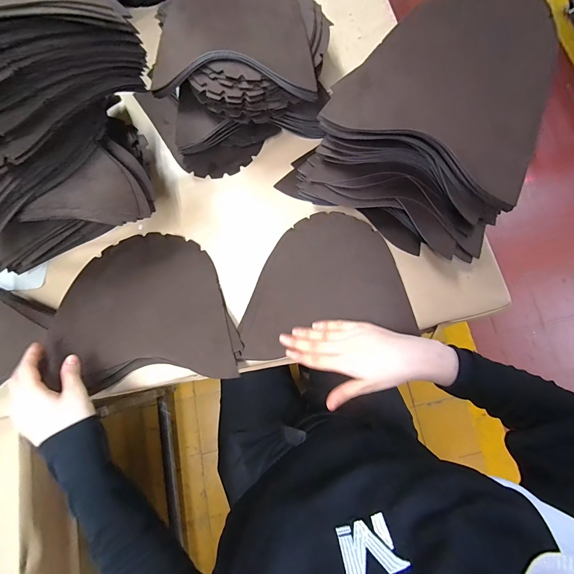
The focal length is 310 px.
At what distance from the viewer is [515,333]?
1186 millimetres

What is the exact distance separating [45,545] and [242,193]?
597 millimetres

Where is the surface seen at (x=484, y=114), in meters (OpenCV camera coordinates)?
(0.237, -0.207, 0.370)

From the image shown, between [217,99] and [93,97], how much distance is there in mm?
151

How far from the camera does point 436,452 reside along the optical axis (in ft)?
3.482

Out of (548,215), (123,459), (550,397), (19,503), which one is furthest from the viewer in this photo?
(548,215)

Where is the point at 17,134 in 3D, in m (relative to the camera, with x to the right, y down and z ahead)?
(-0.269, -0.152, 0.307)

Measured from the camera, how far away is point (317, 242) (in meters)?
0.445

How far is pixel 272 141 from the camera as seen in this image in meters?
0.537

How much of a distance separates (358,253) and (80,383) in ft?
1.277

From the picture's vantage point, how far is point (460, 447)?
1042 mm

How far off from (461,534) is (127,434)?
1063 millimetres

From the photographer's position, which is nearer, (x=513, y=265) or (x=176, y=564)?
(x=176, y=564)

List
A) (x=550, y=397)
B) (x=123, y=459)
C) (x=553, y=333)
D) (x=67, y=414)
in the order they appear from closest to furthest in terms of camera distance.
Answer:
1. (x=67, y=414)
2. (x=550, y=397)
3. (x=123, y=459)
4. (x=553, y=333)

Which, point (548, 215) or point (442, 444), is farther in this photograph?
point (548, 215)

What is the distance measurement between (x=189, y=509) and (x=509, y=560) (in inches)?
42.47

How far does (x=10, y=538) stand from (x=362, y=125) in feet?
2.314

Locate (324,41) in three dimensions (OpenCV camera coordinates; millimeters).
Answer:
(55, -358, 450)

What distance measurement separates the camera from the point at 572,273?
4.137 feet

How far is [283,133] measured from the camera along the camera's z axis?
53.9 centimetres

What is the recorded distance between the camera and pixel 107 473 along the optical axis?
331mm

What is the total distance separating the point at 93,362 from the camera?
16.32 inches

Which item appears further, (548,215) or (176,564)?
(548,215)
